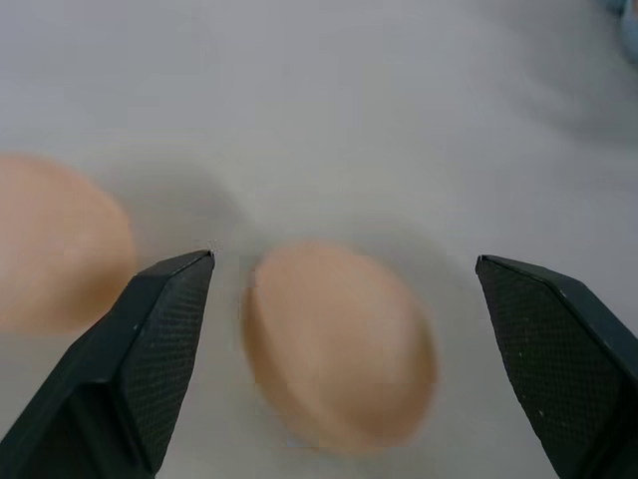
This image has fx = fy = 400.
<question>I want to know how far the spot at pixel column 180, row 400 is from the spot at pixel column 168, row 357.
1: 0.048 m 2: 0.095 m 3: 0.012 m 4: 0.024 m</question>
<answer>3</answer>
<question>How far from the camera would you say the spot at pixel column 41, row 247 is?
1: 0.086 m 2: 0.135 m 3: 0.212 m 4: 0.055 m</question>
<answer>1</answer>
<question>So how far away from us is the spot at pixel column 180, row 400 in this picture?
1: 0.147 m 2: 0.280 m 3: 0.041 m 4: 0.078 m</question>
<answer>4</answer>
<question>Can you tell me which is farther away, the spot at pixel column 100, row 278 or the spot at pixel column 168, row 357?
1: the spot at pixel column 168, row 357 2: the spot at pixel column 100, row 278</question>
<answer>2</answer>
